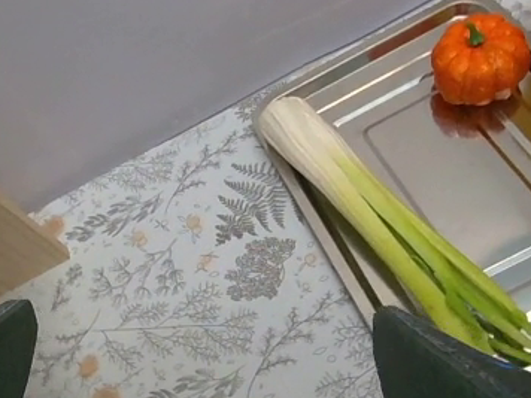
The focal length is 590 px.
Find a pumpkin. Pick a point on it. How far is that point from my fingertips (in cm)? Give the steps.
Where the fingertips would meet: pixel (202, 317), depth ≈ 14.9 cm
Pumpkin: pixel (482, 54), depth ≈ 48.6 cm
Ahead = object depth − fingertip depth = 48.6 − 14.9 = 33.7 cm
Right of the fingertips ≈ 23.2 cm
Down from the fingertips ≈ -17.9 cm
Total distance = √(ahead² + right² + down²) = √(33.7² + 23.2² + (-17.9)²) = 44.7 cm
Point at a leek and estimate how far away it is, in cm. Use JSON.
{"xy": [452, 289], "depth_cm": 43.5}
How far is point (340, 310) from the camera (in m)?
0.48
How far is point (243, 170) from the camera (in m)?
0.58
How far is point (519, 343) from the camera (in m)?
0.42
